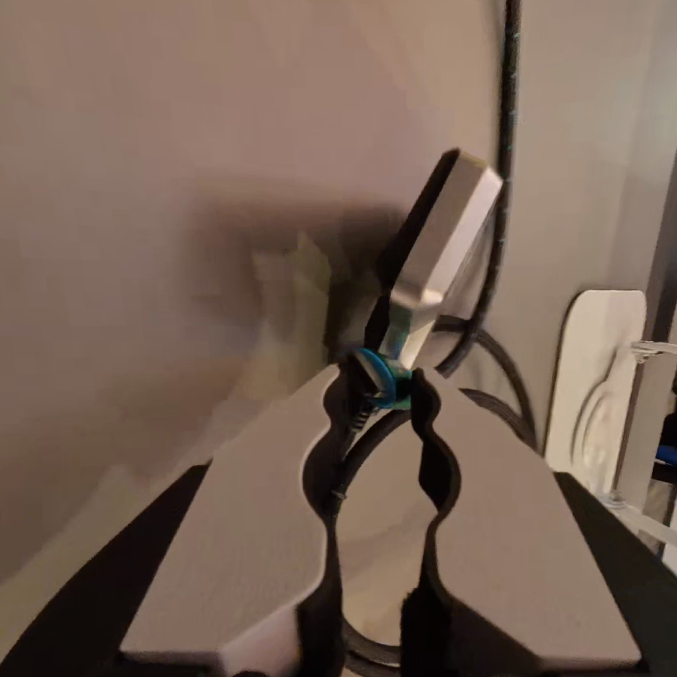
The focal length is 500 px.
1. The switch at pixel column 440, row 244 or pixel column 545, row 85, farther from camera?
pixel column 545, row 85
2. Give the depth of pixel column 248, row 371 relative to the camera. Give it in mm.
170 millimetres
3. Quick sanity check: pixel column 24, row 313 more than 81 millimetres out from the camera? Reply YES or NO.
YES
